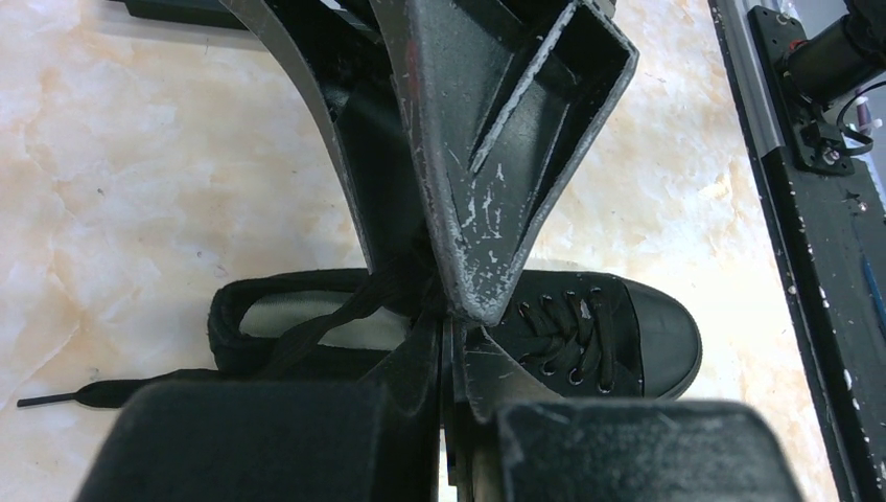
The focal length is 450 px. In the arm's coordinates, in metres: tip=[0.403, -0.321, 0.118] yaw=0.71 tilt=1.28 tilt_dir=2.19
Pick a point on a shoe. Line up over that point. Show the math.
Shoe: at (598, 334)
Spot straight below the gripper: (450, 309)
Offset right in the image ≈ 0.094 m
Offset up in the image ≈ 0.010 m, after correcting for the viewing angle (in raw pixels, the point is below the landing spot)
Image right, in the arm's axes = (cos(yaw), sin(yaw)) = (cos(0.71), sin(0.71)) = (0.758, 0.652)
Image up, in the arm's axes = (-sin(yaw), cos(yaw)) = (-0.652, 0.758)
Move = offset right × image right + offset up × image up = 0.094 × (0.758, 0.652) + 0.010 × (-0.652, 0.758) = (0.065, 0.069) m
Goal = tip + move = (0.403, -0.321) + (0.065, 0.069) = (0.468, -0.252) m
Length of the move = √(0.065² + 0.069²) = 0.095 m
Lined up before the move (within 0.02 m)? 0.095 ≥ 0.02, so no
